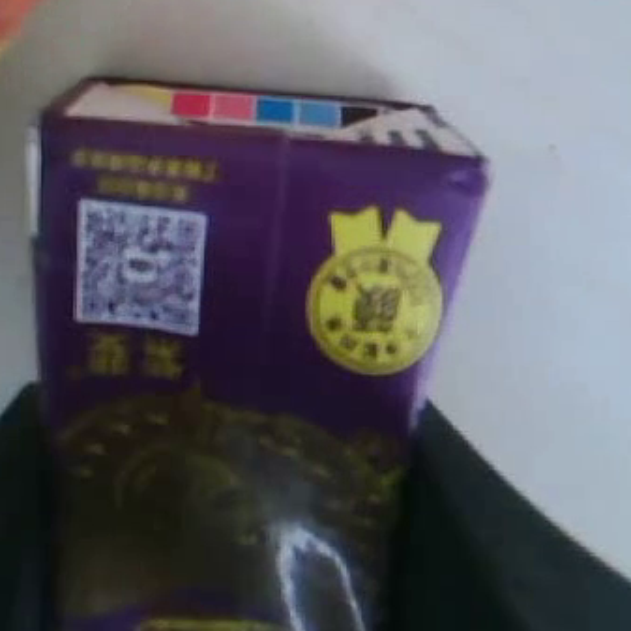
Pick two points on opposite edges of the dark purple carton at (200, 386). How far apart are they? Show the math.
Actual size ~ 3.7 cm
Endpoints: (42, 386), (422, 386)
Apparent size = 422 - 42 = 380 px
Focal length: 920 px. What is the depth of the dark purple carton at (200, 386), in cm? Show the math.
Depth = focal length * actual size / apparent size = 920 * 3.7 / 380 = 9.0 cm
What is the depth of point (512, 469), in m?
0.140
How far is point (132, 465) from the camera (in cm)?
9.2
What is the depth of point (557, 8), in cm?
12.1
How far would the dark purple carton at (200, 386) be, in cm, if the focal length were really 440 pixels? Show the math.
Depth = focal length * actual size / apparent size = 440 * 3.7 / 380 = 4.3 cm
